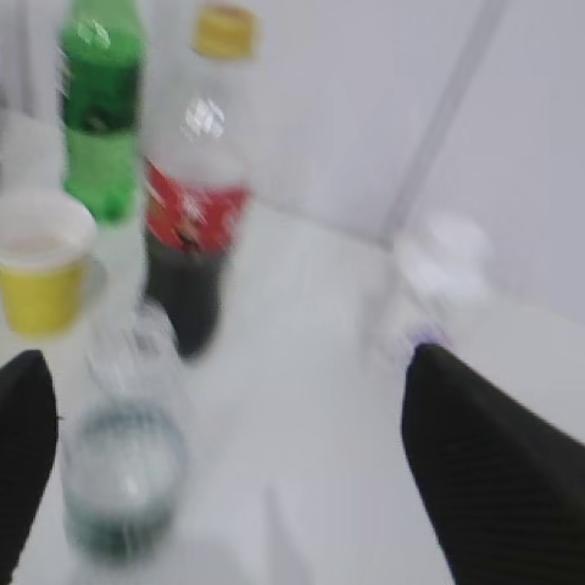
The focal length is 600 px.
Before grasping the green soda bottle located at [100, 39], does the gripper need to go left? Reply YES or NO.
YES
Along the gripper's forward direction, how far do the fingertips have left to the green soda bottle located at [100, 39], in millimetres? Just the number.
398
